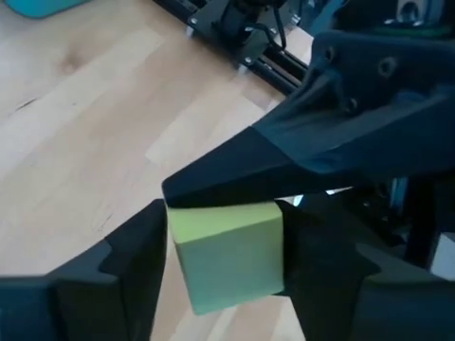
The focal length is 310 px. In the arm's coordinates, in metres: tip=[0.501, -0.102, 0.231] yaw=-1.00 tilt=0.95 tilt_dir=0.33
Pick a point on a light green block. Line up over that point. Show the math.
Light green block: pixel (227, 237)
Where the gripper would land: (219, 221)
Gap right in the picture ≈ -0.006 m (measured in the arm's xy plane; from this camera angle, the point appears right of the landing spot)
Gap up in the picture ≈ -0.013 m
Picture right, in the arm's axes = (cos(yaw), sin(yaw)) = (cos(-1.00), sin(-1.00)) = (0.540, -0.841)
Picture up, in the arm's axes = (-sin(yaw), cos(yaw)) = (0.841, 0.540)
Move = gap right × picture right + gap up × picture up = -0.006 × (0.540, -0.841) + (-0.013) × (0.841, 0.540) = (-0.014, -0.002) m
New position = tip + move = (0.501, -0.102) + (-0.014, -0.002) = (0.487, -0.104) m
Distance to move = √((-0.014)² + (-0.002)²) = 0.014 m
Lined up to begin with (within 0.02 m)? 0.014 < 0.02, so yes
